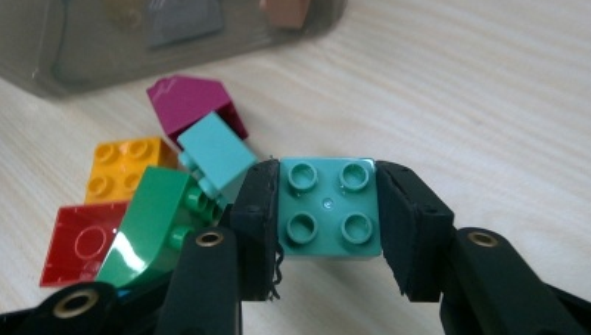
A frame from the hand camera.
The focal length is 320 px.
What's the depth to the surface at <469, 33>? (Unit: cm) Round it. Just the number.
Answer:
18
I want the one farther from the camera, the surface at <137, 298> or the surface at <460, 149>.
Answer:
surface at <460, 149>
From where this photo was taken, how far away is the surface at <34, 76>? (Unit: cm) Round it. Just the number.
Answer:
16
